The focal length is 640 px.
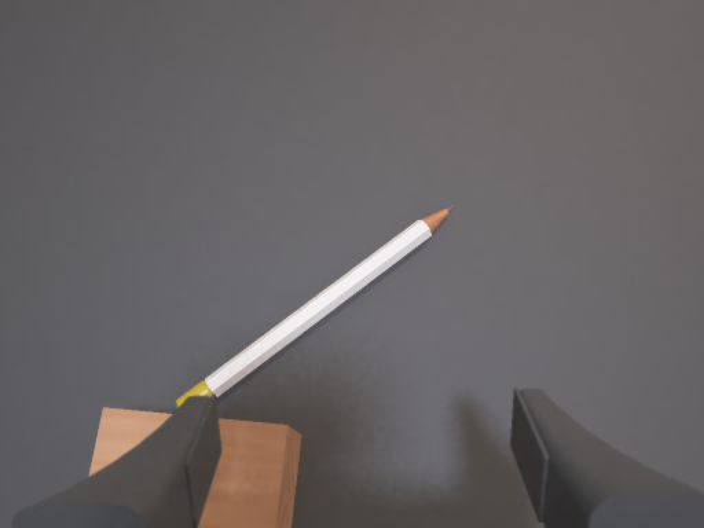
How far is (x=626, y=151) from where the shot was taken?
11.55 inches

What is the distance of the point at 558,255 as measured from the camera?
0.28m

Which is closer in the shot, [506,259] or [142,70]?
[506,259]

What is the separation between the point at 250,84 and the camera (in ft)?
1.00

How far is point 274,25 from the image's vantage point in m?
0.32

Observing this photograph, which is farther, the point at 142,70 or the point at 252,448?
the point at 142,70

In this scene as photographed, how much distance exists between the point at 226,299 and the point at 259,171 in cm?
6.1

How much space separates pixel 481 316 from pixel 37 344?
18.7cm

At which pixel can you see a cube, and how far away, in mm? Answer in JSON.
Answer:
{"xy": [239, 472], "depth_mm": 194}

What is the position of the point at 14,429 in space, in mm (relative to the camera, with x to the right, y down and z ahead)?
(-135, 66, 255)

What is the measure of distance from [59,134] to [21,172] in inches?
0.97

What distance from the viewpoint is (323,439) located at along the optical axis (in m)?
0.25

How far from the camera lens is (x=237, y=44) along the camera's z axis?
31.2 centimetres

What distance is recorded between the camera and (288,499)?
0.724 feet

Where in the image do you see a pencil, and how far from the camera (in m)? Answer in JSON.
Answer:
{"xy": [316, 308], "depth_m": 0.261}

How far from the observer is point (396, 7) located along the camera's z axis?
0.32 m

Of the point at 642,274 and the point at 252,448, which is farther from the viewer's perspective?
the point at 642,274

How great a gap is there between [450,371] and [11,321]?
7.30 inches

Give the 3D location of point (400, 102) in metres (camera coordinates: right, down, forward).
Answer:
(0.023, -0.077, 0.302)
